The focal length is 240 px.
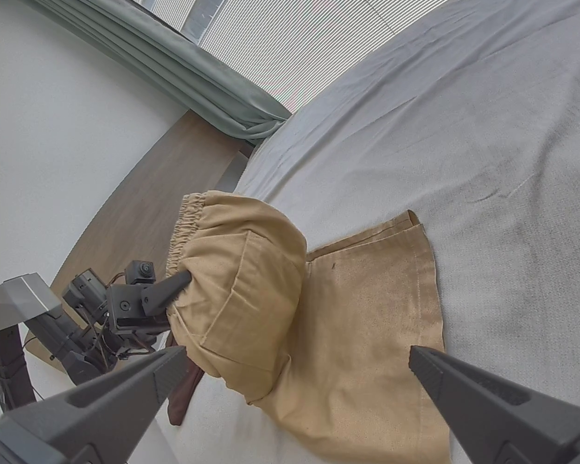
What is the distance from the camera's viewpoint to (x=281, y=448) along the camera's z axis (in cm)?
22.5

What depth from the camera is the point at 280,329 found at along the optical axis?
248mm

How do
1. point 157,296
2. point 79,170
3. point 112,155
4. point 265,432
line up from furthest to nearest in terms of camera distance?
point 112,155, point 79,170, point 265,432, point 157,296

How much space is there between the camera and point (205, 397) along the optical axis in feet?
1.328

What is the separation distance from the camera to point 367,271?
278 millimetres

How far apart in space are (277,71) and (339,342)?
132.7cm

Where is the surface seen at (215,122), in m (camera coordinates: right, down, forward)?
(-0.430, -0.630, 1.279)

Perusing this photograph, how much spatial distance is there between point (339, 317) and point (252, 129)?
127.3 cm

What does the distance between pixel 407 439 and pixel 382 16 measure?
1.346 metres

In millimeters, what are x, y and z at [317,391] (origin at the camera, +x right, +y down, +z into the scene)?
(30, 175, 233)

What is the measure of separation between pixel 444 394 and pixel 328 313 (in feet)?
0.743

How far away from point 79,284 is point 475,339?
43.2 cm

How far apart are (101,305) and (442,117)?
0.555 metres

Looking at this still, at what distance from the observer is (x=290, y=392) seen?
0.250 meters

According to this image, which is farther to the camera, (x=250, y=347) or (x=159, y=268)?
(x=159, y=268)

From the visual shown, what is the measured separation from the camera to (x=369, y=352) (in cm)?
22.0

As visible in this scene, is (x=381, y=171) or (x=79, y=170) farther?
(x=79, y=170)

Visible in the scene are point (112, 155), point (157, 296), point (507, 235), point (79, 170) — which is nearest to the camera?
point (507, 235)

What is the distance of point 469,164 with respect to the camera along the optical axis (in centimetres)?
23.4

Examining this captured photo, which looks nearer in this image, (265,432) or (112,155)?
(265,432)

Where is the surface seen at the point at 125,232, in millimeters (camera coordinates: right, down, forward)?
(-708, 1, 915)

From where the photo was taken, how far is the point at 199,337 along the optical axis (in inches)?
7.83

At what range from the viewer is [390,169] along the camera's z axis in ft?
1.151
